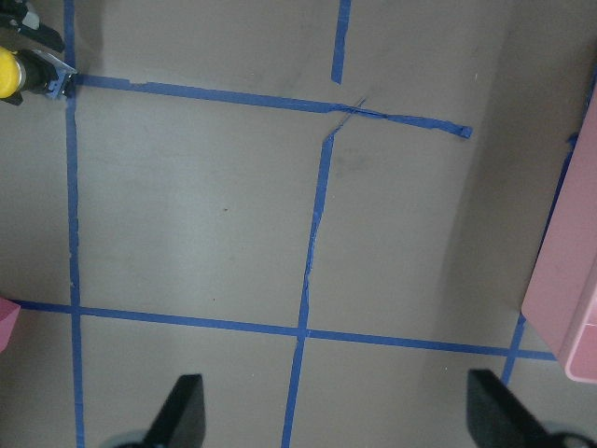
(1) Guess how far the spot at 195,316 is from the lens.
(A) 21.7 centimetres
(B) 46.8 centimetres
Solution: B
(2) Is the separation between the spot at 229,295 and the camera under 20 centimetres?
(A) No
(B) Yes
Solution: A
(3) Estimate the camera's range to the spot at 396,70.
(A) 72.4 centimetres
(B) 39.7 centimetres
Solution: B
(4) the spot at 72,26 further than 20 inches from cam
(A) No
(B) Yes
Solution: A
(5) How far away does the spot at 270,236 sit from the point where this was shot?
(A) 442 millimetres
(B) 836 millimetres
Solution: A
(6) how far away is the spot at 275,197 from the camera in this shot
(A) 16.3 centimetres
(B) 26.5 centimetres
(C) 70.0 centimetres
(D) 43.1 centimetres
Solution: D
